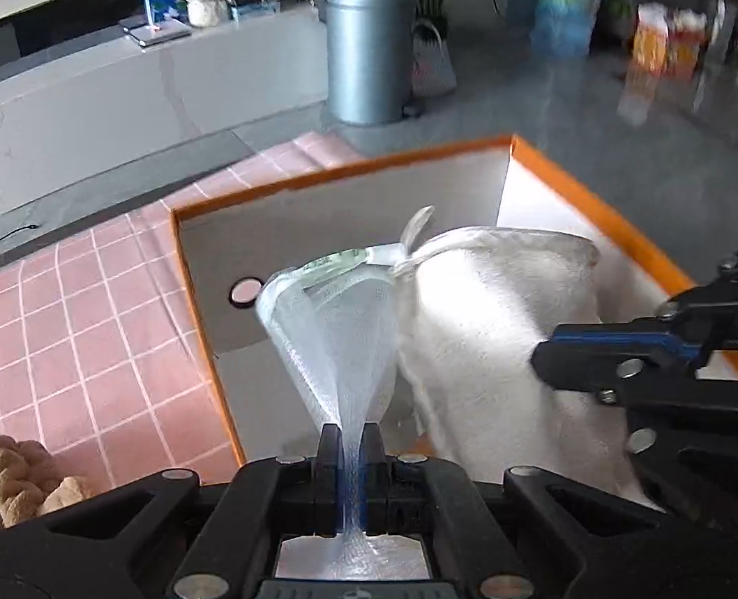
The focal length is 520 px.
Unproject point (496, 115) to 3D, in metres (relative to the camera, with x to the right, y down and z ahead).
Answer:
(0.398, -0.573, 1.518)

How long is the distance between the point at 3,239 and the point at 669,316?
55.56 inches

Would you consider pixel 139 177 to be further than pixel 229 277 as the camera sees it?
Yes

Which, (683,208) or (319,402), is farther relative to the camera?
(683,208)

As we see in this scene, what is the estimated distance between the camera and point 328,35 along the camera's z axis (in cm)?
132.1

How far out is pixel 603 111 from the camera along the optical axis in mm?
1609

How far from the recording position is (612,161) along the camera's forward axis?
53.15 inches

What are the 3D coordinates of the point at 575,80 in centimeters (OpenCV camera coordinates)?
(81.6, -86.5, 181.2)

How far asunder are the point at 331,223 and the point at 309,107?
1356 millimetres

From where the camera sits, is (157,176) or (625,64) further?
(625,64)

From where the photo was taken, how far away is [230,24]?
1.274 meters

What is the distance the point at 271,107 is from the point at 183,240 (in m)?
1.345

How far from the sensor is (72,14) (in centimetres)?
117.3

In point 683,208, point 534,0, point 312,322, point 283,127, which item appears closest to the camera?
point 312,322

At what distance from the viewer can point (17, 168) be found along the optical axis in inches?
43.86

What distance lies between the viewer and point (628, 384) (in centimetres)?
12.1

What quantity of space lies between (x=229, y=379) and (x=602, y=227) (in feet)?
0.759

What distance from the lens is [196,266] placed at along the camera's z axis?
0.270 meters

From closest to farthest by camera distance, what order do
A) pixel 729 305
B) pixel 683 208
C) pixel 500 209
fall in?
pixel 729 305
pixel 500 209
pixel 683 208

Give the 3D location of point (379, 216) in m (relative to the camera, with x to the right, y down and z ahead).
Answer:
(0.006, -0.049, 0.304)

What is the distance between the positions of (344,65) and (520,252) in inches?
51.70

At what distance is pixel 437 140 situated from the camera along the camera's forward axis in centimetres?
138.0

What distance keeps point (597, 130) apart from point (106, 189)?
1462 millimetres
